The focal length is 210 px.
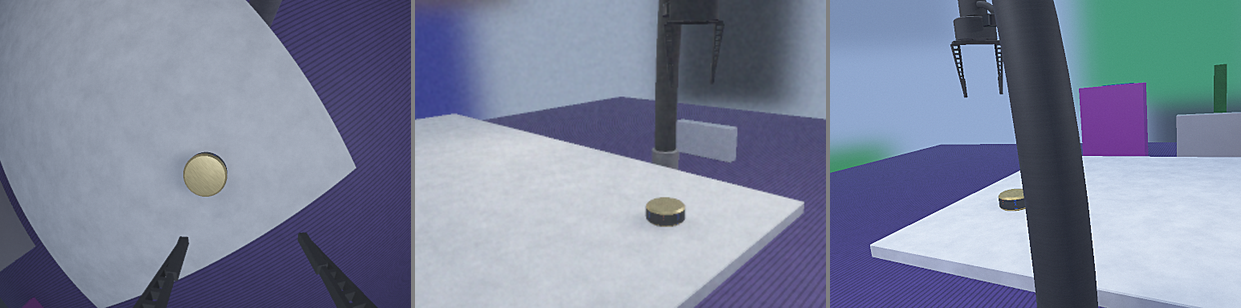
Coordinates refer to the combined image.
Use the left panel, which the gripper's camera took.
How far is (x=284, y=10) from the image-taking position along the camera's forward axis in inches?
35.70

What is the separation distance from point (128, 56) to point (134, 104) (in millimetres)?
113

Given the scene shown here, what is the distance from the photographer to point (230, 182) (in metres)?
0.427

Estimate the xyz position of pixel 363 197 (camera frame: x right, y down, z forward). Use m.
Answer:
(0.935, 0.263, 0.984)

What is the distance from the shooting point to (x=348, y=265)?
1046mm

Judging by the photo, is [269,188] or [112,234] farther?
[112,234]

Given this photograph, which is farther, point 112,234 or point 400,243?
point 400,243

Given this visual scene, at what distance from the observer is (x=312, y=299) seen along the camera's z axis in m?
1.105

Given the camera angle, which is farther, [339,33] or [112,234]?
[339,33]

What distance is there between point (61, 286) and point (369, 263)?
2.561 metres

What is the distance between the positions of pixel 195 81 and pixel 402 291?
95.61 inches

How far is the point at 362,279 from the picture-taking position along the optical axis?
1.049 metres

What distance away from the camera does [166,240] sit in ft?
1.511

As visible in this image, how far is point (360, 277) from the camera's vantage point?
1048 millimetres

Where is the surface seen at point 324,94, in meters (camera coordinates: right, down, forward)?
(0.619, -0.316, 0.945)

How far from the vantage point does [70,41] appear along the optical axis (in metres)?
0.428

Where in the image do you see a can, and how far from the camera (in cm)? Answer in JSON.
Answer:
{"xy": [205, 174], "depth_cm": 39.4}

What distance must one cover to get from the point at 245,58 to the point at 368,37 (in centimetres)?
113.4
